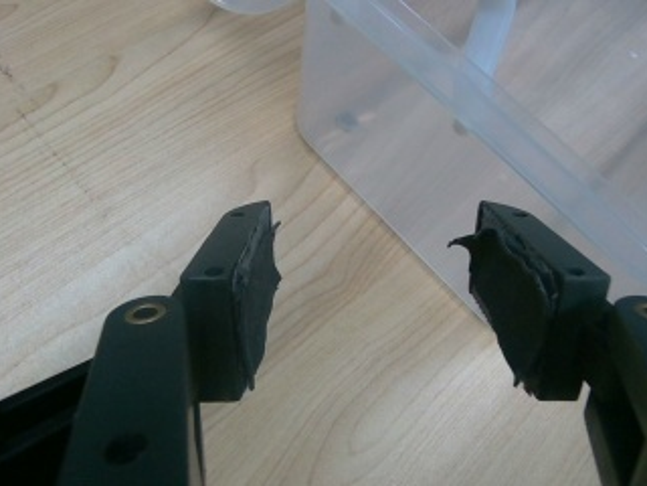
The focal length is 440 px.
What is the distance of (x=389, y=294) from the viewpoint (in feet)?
0.673

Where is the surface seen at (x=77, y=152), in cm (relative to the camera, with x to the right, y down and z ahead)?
(-11.7, -4.3, 21.4)

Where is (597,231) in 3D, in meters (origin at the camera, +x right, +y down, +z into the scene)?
(0.077, -0.003, 0.119)

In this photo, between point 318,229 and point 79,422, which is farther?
point 318,229

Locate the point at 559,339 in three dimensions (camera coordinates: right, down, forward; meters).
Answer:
(0.043, 0.018, 0.078)

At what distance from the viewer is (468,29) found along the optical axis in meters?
0.283

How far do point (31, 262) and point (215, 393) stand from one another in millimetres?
152

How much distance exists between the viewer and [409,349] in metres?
0.196

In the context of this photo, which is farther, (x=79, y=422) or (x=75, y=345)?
(x=75, y=345)

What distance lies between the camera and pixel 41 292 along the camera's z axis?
0.614ft

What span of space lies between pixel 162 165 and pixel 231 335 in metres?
0.160

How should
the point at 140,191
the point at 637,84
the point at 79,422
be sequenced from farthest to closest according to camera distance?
the point at 637,84
the point at 140,191
the point at 79,422

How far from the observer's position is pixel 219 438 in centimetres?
17.3

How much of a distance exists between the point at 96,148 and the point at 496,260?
0.644 feet

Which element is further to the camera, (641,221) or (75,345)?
(75,345)

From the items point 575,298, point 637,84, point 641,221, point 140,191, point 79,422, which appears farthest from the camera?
point 637,84

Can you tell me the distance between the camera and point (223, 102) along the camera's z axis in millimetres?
236

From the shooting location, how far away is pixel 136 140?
22.1 centimetres

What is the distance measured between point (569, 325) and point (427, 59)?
0.294 ft

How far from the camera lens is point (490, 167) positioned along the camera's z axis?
5.70 inches

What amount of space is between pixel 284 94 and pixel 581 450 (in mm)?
228

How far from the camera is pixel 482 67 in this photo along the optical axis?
128mm

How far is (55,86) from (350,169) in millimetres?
155
